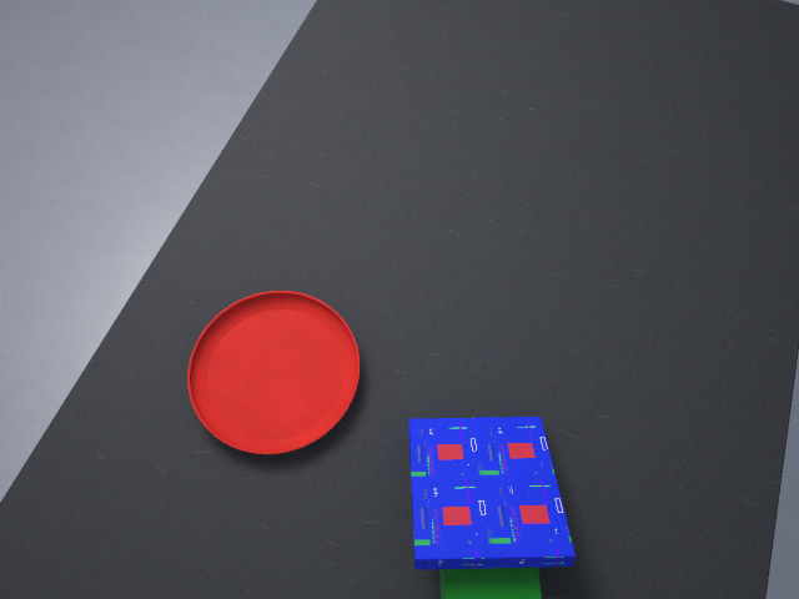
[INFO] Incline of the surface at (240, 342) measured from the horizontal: 0°
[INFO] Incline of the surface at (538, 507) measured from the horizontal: 26°
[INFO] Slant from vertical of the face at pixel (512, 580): 90°
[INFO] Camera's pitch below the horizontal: 65°
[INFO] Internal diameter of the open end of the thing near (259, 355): 0.153 metres
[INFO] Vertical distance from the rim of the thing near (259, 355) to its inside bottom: 0.012 metres
